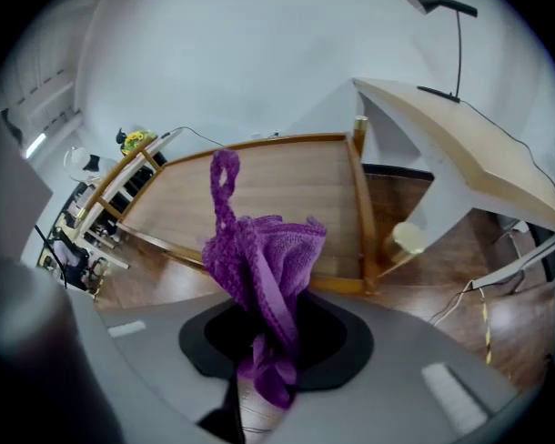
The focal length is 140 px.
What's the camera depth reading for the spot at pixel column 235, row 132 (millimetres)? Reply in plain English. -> I'd say 1032 millimetres.
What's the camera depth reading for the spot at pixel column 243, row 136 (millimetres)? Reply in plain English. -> I'd say 1045 millimetres.
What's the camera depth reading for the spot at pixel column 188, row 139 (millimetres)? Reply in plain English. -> I'd say 1178 millimetres.
